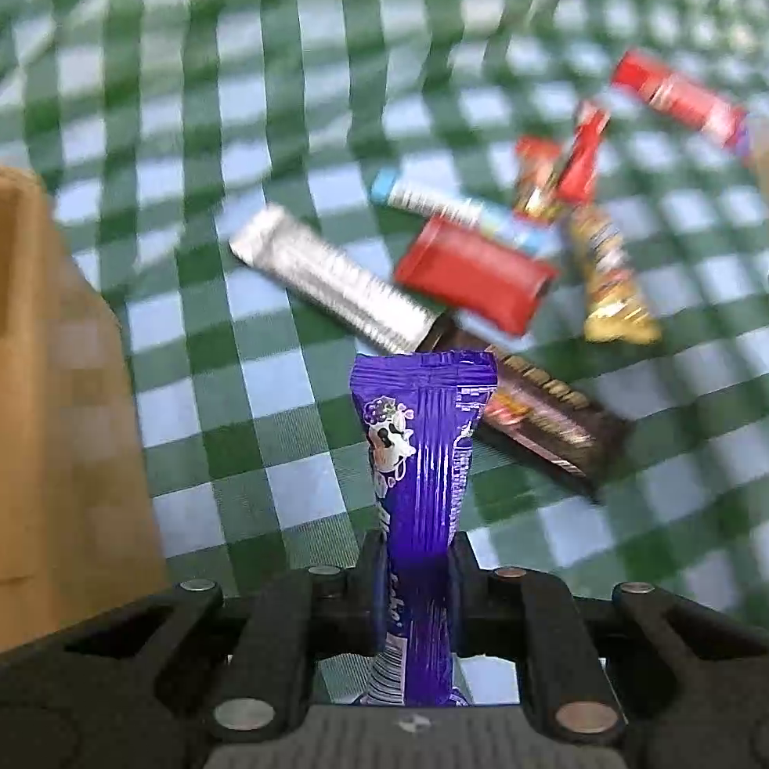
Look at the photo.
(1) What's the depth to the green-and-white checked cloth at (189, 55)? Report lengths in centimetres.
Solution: About 33.3cm.
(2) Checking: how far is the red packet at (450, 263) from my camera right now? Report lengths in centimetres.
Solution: About 31.7cm.
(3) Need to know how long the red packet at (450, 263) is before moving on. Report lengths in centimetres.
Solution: About 7.8cm.
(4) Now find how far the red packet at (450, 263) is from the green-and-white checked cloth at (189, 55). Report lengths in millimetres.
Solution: About 244mm.
